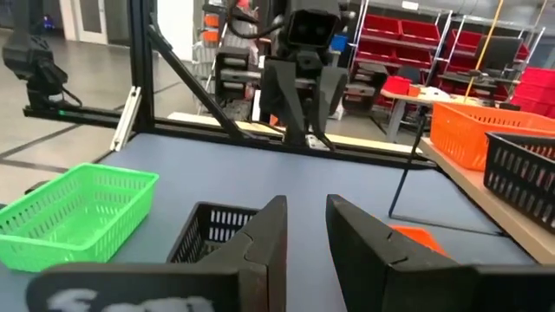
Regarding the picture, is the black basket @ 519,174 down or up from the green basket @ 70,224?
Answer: up
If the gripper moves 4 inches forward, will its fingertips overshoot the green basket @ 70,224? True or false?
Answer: false
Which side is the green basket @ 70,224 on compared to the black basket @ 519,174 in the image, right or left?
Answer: left
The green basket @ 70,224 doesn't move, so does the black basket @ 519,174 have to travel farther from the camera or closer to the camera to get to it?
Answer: farther
